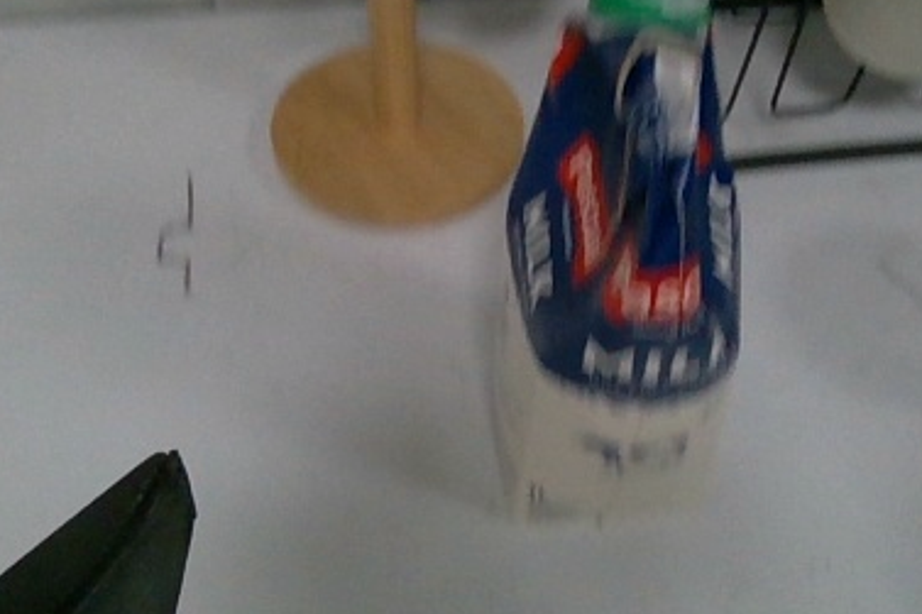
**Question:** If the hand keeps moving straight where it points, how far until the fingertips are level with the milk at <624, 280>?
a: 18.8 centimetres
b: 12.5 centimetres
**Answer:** b: 12.5 centimetres

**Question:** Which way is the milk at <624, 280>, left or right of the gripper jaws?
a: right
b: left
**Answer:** a: right

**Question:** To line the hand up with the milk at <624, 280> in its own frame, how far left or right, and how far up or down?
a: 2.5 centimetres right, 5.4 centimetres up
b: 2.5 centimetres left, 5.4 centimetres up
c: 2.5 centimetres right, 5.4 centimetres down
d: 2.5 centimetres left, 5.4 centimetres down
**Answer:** c: 2.5 centimetres right, 5.4 centimetres down

